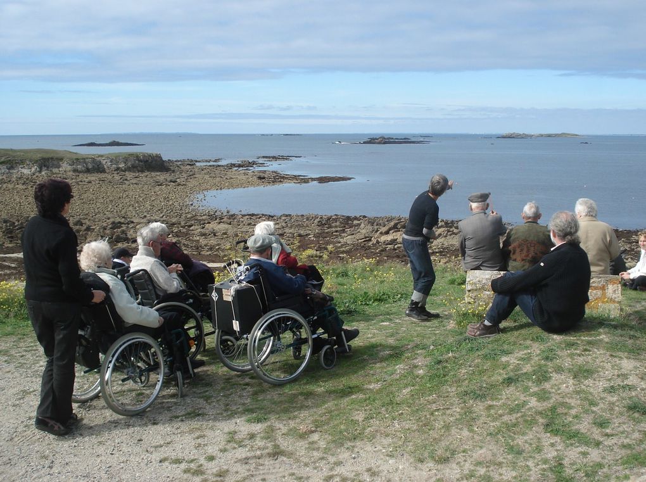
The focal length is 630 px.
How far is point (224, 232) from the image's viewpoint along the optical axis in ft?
85.2

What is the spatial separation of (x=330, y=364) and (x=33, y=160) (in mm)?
52135

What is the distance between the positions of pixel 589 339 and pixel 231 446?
3.37 metres

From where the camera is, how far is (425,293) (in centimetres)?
820

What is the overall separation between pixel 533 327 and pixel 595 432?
1835mm

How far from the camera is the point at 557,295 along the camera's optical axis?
574 cm

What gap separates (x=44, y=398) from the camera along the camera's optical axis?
16.8 feet

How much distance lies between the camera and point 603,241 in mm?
8266

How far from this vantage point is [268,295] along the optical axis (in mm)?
6039

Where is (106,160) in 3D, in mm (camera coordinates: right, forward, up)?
(-20098, 57938, 7453)

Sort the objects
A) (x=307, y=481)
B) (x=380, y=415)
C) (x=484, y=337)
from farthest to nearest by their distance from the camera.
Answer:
(x=484, y=337) > (x=380, y=415) > (x=307, y=481)

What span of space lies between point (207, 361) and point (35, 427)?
202 centimetres

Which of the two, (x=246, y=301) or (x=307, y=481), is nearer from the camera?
(x=307, y=481)

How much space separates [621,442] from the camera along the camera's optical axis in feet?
14.3

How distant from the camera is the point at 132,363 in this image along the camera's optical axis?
5559 mm

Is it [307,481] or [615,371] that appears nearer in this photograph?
[307,481]

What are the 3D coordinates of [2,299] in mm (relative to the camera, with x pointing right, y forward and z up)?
(-4821, 9398, -876)

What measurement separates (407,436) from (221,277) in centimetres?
681

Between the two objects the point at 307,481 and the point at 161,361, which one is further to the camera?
the point at 161,361

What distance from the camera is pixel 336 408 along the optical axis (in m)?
5.38

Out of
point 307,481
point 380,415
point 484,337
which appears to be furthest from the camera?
point 484,337

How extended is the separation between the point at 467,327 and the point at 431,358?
1.00 m

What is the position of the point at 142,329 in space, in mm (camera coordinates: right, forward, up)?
(-1649, 5703, -803)
